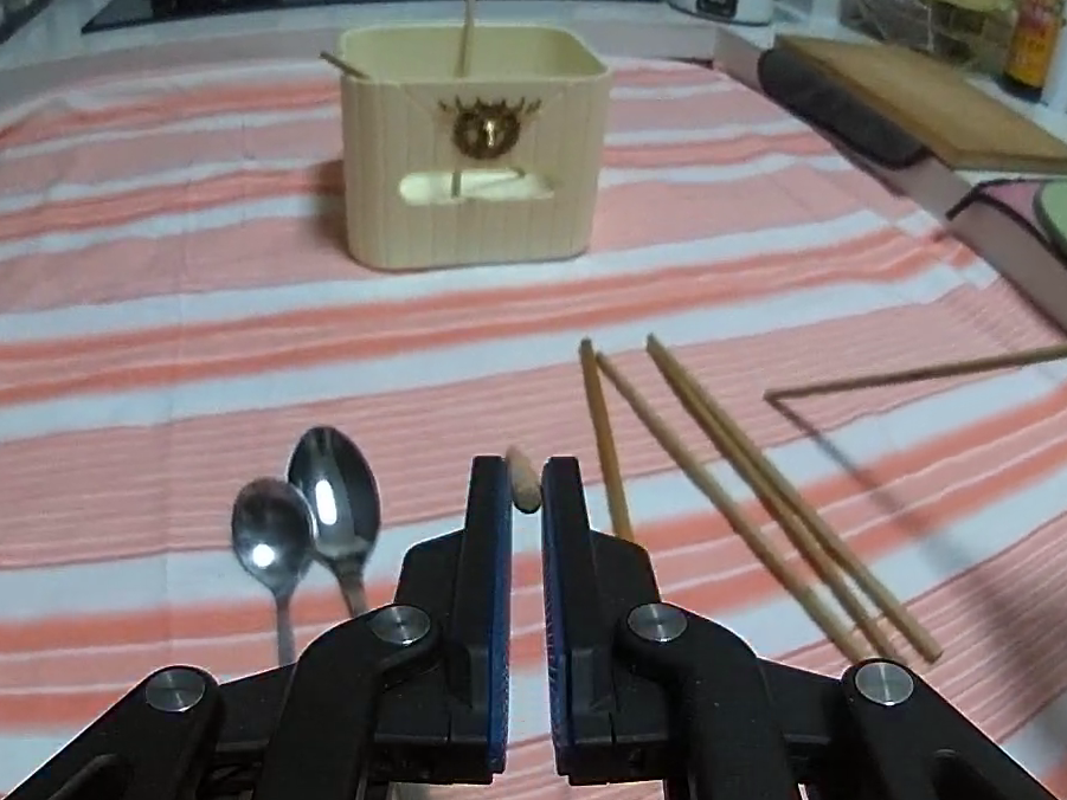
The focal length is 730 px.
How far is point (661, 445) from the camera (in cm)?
34.5
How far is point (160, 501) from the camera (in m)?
0.291
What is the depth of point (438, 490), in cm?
31.6
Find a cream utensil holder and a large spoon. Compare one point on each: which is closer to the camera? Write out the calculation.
Cream utensil holder: at (521, 127), depth ≈ 41.5 cm
Large spoon: at (330, 469), depth ≈ 29.1 cm
Compare the depths: 29.1 < 41.5
Answer: large spoon
